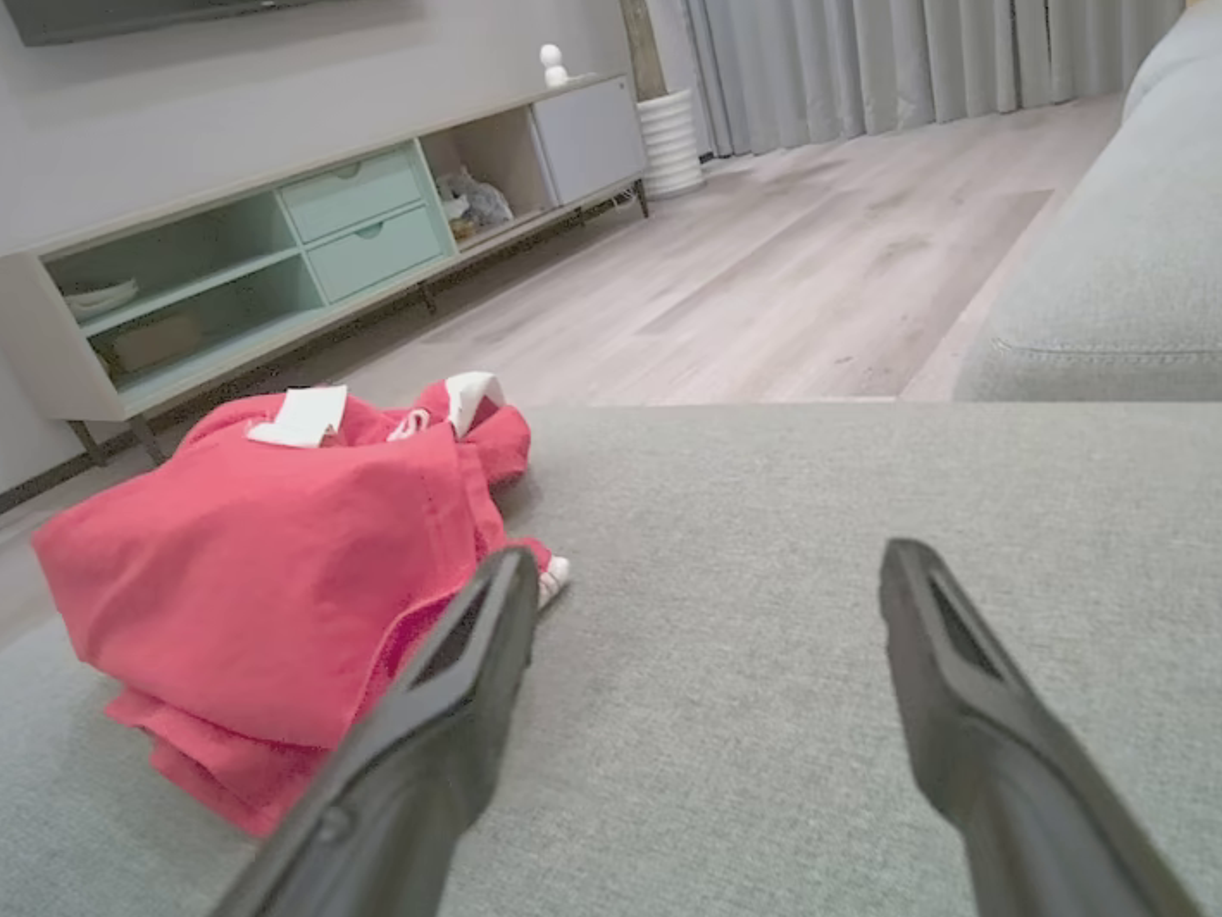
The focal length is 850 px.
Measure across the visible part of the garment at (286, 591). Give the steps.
Actual size ≈ 19.1 cm
Opposite edges: (107, 710), (529, 432)
Size in the image = √((529 − 107)² + (710 − 432)²) = 505 px
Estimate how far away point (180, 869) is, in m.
0.25
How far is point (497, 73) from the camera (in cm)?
282.8
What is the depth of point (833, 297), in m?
1.77
